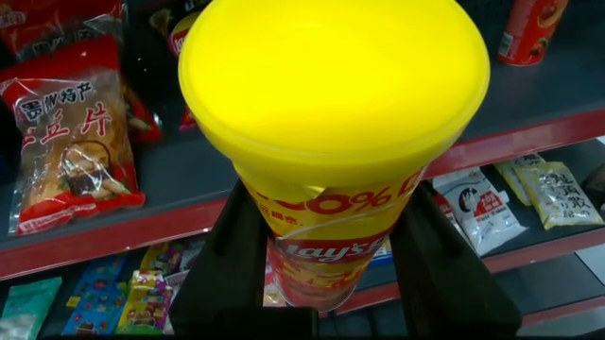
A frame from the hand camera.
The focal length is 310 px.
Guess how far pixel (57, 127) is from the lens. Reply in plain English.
Judging by eye, pixel (57, 127) is 41 centimetres from the camera.
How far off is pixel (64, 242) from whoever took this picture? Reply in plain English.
Relative to the camera, pixel (64, 242) sits at a depth of 39 centimetres.
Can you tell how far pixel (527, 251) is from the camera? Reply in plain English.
From the lens, pixel (527, 251) is about 71 centimetres away.
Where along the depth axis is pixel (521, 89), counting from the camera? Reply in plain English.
Looking through the camera, pixel (521, 89) is about 44 centimetres away.
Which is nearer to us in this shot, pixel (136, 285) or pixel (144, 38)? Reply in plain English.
Depth-wise, of pixel (136, 285) and pixel (144, 38), the nearer is pixel (144, 38).
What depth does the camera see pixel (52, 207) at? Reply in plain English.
Seen from the camera, pixel (52, 207) lies at a depth of 39 centimetres.
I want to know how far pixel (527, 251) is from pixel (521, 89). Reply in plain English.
The vector from pixel (527, 251) to pixel (521, 89) has a length of 46 centimetres.
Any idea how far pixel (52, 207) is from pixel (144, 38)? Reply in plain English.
The Euclidean distance from pixel (52, 207) to pixel (144, 38) measures 29 centimetres.
